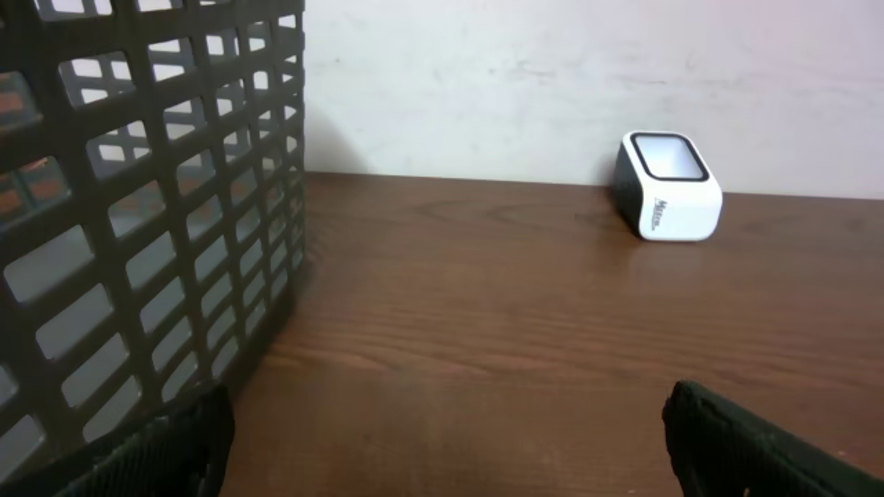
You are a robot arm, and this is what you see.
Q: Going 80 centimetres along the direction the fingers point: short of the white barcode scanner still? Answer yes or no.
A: no
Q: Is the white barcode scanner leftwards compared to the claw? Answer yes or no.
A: no
